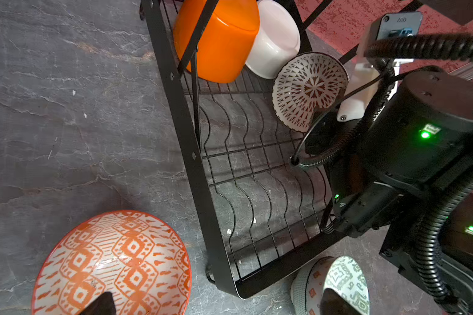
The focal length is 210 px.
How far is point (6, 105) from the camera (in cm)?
21.8
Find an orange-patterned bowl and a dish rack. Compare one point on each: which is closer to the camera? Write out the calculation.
Orange-patterned bowl: at (122, 254), depth ~ 21.4 cm
Dish rack: at (260, 200), depth ~ 33.9 cm
Depths: 21.4 < 33.9
Closer to the camera: orange-patterned bowl
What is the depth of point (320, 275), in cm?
26.5
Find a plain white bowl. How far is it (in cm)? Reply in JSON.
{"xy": [276, 45], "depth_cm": 32.2}
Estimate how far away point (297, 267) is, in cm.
25.7
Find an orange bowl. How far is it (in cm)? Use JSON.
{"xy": [227, 40], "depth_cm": 26.1}
